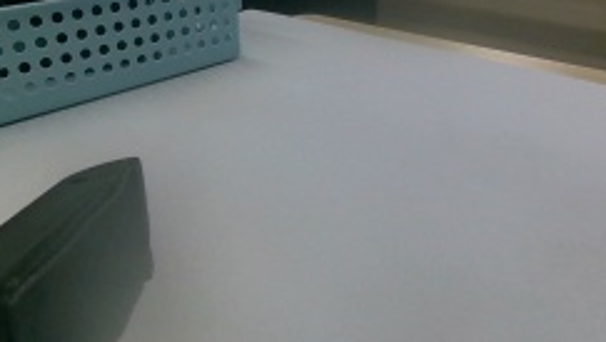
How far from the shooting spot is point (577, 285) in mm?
225

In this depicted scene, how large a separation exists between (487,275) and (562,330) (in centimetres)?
4.0

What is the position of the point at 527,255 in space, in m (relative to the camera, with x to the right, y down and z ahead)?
(0.104, 0.039, 0.245)

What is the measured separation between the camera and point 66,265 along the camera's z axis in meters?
0.069

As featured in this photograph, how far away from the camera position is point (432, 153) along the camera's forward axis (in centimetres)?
33.7

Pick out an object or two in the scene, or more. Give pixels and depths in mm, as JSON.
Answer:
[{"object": "basket", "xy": [36, 51], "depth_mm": 408}]

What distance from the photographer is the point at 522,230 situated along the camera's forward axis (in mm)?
261

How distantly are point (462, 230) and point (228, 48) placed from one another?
0.333m

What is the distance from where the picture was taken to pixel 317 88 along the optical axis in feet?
1.473

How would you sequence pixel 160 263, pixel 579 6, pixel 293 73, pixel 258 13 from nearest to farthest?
pixel 160 263 → pixel 293 73 → pixel 258 13 → pixel 579 6

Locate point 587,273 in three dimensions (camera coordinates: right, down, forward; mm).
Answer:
(126, 45, 231)

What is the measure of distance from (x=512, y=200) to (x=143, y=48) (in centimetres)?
32.7

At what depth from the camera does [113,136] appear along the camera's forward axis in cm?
39.3

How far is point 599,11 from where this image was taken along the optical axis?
1.339m

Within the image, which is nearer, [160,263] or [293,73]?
[160,263]

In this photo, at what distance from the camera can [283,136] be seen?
374 mm

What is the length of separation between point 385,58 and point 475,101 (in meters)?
0.127

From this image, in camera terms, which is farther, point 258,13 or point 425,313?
point 258,13
